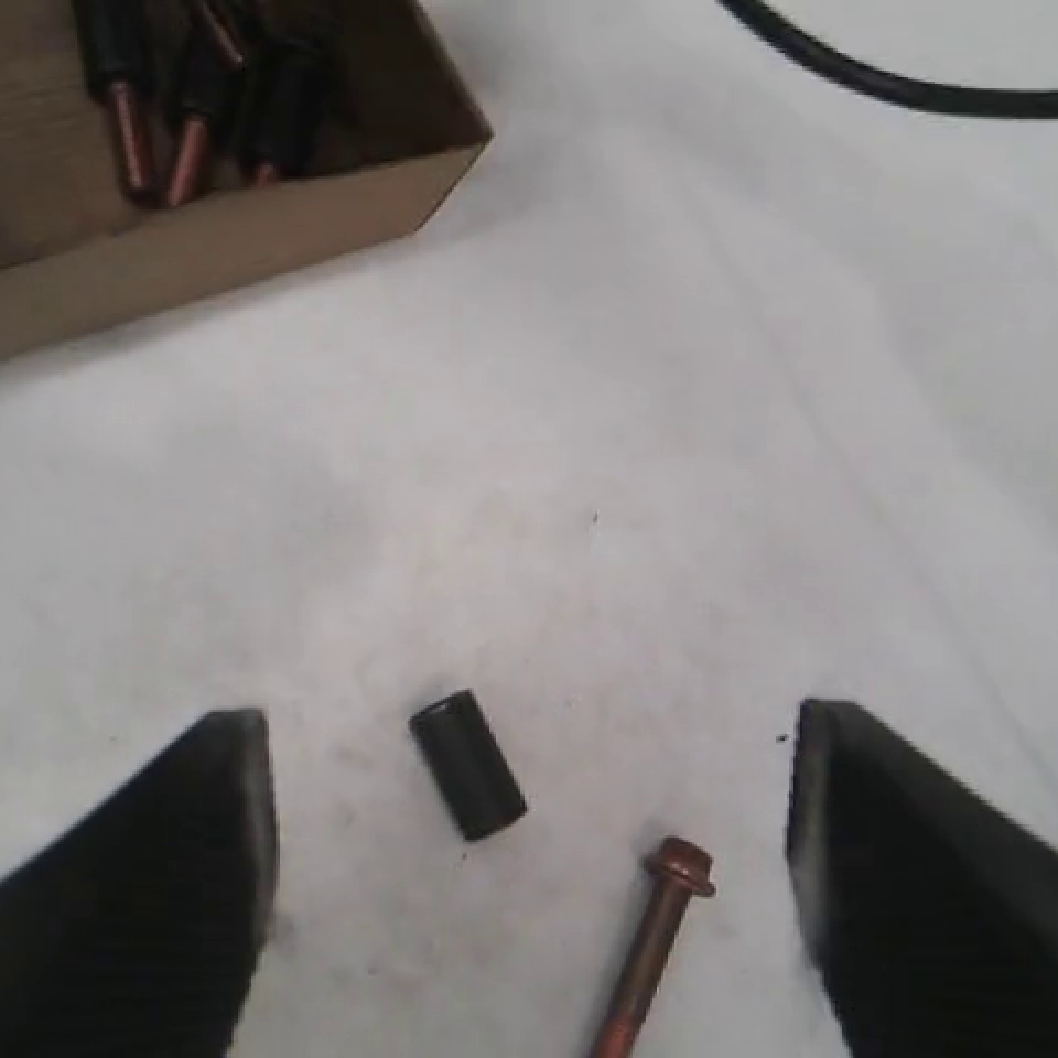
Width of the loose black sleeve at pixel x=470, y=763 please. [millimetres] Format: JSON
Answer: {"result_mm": 17}
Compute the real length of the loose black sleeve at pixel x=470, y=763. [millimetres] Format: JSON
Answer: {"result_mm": 35}
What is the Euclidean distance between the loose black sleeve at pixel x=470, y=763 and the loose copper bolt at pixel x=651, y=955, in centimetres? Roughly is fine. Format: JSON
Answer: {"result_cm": 7}
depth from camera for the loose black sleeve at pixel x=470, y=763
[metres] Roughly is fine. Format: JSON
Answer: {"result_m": 0.27}
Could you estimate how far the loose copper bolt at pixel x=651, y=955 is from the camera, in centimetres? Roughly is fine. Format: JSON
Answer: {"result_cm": 28}
